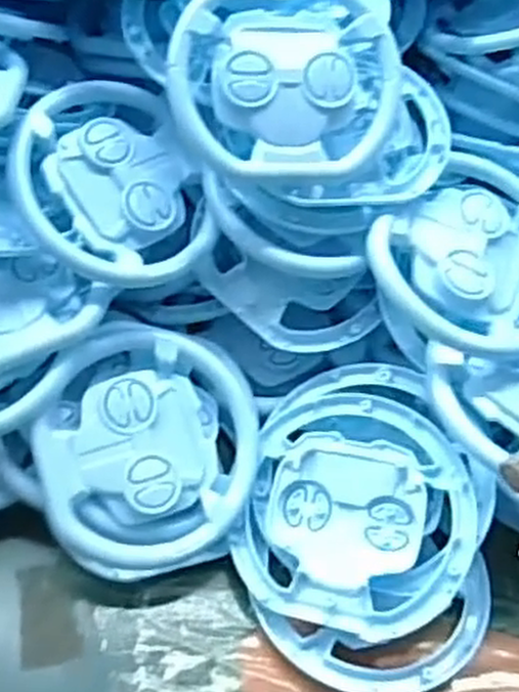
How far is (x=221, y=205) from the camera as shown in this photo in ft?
1.223

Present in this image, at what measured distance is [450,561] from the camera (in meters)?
0.343

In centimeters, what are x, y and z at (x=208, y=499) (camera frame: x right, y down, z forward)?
(-2.4, 6.8, 36.3)

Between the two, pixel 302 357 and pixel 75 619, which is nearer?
pixel 75 619

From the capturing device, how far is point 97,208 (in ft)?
1.182

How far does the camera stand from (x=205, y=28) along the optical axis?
33.9 cm

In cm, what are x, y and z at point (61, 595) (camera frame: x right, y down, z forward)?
(-8.7, 10.9, 35.3)

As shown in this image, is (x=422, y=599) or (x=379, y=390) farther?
(x=379, y=390)

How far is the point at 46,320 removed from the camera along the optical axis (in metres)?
0.352

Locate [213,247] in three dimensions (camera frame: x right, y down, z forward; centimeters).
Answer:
(-2.3, -4.8, 38.6)

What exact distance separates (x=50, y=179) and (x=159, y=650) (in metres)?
0.212

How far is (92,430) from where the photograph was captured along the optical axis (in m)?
0.354

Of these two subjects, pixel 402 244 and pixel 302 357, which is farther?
pixel 302 357

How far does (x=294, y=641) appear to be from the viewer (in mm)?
351

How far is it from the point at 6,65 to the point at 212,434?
20.2 cm

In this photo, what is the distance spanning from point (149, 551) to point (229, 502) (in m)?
0.041

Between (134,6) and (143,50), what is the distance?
26 mm

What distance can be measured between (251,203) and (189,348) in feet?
0.244

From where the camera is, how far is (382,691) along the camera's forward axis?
1.124ft

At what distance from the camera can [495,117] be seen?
0.444m

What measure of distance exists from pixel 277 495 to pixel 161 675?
0.292 feet
